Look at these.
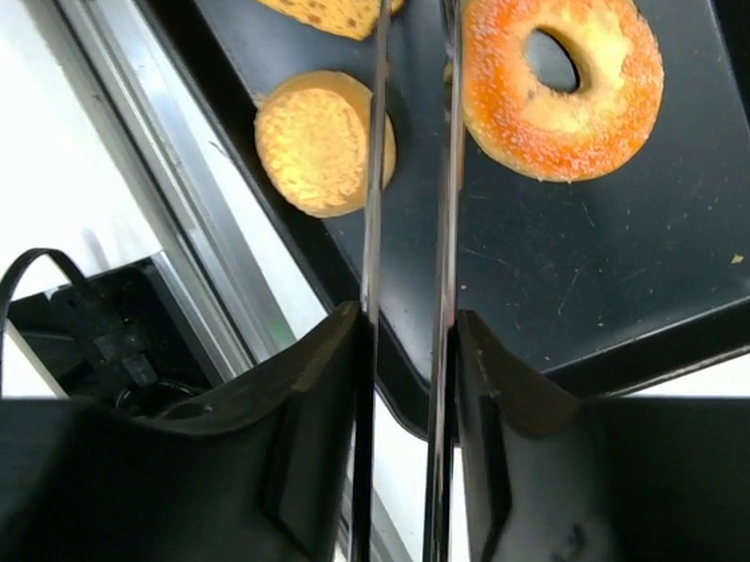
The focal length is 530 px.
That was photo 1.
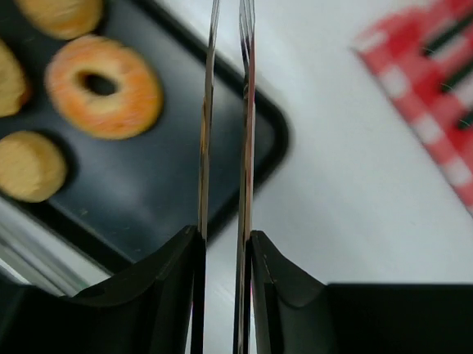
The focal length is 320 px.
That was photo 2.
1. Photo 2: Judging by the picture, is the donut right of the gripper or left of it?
Left
